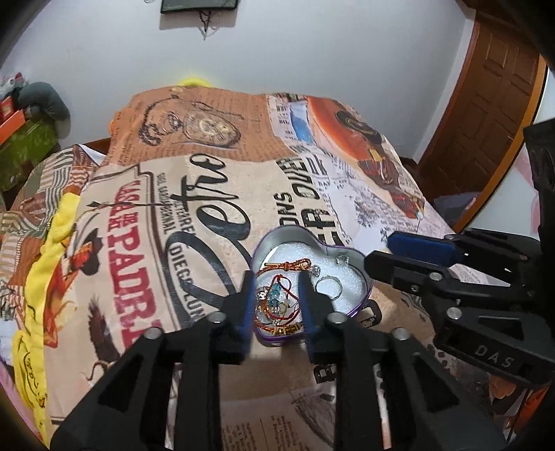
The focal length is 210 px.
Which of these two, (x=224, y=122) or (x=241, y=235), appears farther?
(x=224, y=122)

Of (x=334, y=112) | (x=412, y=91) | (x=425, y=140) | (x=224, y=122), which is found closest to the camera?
(x=224, y=122)

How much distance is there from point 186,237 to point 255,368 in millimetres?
134

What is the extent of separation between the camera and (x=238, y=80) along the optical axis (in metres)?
1.026

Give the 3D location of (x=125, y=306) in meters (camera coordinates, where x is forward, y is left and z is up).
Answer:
(0.136, 0.129, -0.070)

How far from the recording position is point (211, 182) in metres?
0.275

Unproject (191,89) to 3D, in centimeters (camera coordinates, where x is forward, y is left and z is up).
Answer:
(48.9, 24.8, 38.7)

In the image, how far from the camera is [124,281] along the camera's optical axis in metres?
0.148

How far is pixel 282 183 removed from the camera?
273 mm

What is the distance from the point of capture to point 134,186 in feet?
0.826

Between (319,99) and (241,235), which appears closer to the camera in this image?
(241,235)

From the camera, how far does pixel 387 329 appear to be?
5.75 inches

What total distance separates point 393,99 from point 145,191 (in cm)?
179.7

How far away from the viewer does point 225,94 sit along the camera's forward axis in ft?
1.718

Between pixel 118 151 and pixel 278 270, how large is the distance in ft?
1.176

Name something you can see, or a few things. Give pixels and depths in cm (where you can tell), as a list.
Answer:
- small stud earring (342,260): 17.4 cm
- purple heart-shaped tin (361,295): 14.6 cm
- wooden door (486,115)
- bedspread (208,194): 25.2 cm
- silver ring (328,288)
- yellow cloth (52,243)

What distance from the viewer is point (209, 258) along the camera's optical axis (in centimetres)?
19.0

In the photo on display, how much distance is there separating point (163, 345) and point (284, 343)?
0.113 m
